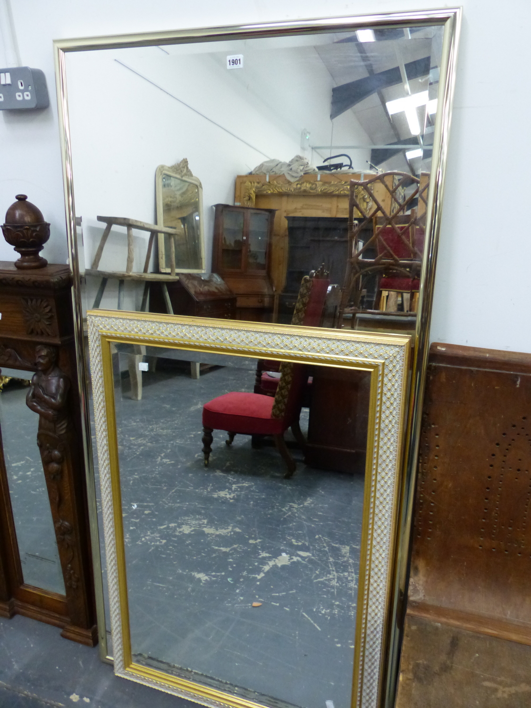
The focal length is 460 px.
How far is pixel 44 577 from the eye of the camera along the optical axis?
5.27 feet

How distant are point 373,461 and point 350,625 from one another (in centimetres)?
46

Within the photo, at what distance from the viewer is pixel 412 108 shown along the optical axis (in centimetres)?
92

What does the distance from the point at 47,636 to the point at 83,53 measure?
69.5 inches

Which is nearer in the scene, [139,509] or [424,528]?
[424,528]

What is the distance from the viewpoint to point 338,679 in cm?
122

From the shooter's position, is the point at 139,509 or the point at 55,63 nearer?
the point at 55,63

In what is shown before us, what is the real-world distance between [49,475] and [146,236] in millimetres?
786

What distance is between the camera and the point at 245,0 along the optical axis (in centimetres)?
101

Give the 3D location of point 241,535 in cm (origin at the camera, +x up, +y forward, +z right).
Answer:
(-51, 128, -7)

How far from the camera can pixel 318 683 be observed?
1246mm

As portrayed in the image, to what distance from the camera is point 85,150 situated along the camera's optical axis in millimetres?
1162

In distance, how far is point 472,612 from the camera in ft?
3.59

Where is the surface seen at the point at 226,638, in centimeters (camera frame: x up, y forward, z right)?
(-82, 133, -11)

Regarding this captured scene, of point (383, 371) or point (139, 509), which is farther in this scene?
point (139, 509)

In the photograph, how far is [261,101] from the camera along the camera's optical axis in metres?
1.02

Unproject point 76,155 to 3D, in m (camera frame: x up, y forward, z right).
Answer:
(0.50, 1.17, -0.48)

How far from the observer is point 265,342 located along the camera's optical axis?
1.09 metres

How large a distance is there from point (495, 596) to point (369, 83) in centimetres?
120

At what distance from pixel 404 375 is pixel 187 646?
41.3 inches

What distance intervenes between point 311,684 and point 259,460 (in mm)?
634
